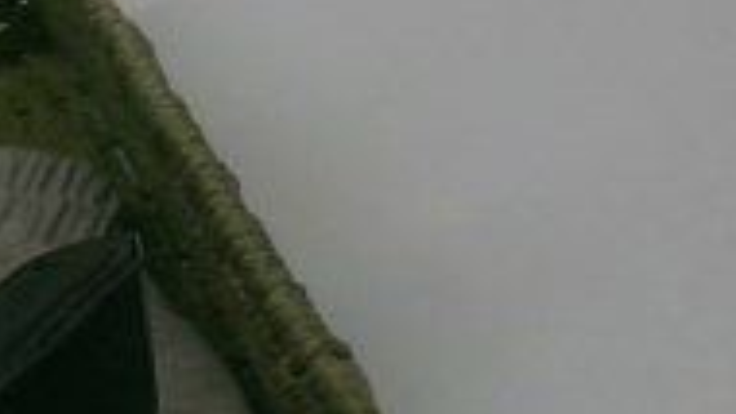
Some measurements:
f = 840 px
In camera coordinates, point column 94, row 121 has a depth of 0.293 m.
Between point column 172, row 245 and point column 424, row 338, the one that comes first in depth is point column 172, row 245.
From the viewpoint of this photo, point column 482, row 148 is 0.305 m away.
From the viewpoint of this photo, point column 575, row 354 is 0.256 m away.
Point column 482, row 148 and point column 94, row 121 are 0.135 m apart.
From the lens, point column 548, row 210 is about 0.288 m away.
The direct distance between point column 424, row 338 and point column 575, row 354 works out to 0.047 m.
